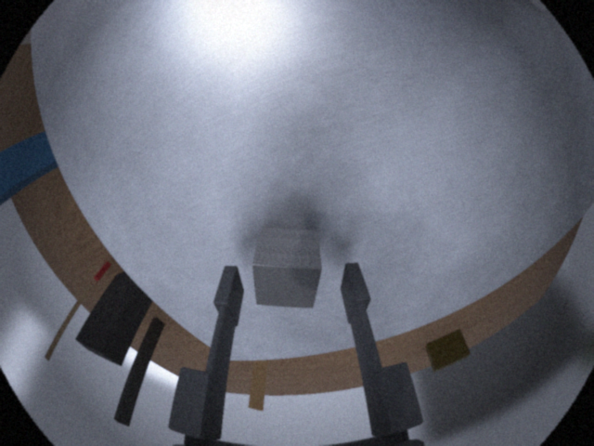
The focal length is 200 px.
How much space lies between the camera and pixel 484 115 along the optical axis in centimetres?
8.2

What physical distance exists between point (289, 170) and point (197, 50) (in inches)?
3.46

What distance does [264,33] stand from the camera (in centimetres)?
7.0

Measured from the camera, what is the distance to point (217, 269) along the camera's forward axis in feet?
0.502

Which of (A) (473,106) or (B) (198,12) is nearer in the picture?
(B) (198,12)

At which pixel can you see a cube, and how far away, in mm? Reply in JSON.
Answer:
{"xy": [287, 268], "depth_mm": 101}

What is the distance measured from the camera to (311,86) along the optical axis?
8.6cm

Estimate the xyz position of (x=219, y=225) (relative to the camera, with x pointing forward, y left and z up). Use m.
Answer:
(0.130, 0.052, -0.002)

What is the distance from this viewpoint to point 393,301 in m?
0.175

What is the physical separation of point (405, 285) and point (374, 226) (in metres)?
0.080

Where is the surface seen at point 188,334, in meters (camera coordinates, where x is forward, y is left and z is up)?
(1.805, 1.191, -1.232)

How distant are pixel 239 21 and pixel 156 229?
151mm

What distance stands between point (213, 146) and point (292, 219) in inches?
2.55

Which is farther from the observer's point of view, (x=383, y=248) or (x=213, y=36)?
(x=383, y=248)

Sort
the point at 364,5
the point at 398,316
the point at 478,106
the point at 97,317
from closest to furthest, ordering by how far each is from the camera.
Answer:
1. the point at 364,5
2. the point at 478,106
3. the point at 398,316
4. the point at 97,317

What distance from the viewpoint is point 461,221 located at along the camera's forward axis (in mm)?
126

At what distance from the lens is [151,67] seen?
73 millimetres

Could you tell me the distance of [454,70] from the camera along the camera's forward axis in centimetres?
7.1
